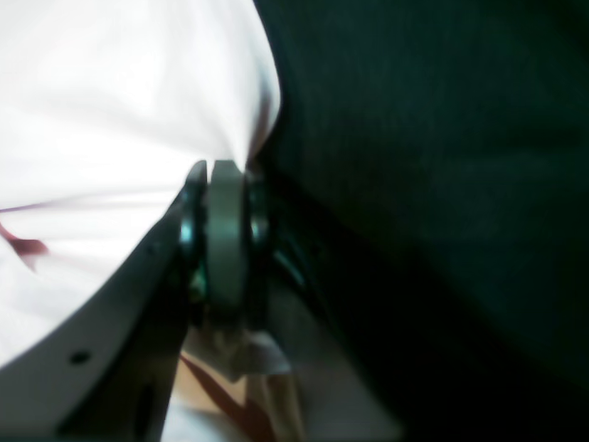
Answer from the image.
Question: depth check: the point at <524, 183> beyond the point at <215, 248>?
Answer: Yes.

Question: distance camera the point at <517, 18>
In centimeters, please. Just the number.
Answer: 12.2

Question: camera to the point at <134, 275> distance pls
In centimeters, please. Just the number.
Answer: 7.3

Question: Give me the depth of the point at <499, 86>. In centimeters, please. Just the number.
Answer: 12.4

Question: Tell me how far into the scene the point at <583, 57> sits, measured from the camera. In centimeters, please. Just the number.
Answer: 12.1

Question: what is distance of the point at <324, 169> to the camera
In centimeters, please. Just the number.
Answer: 13.1

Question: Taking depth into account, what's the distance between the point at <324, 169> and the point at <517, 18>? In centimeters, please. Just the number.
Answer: 6.8

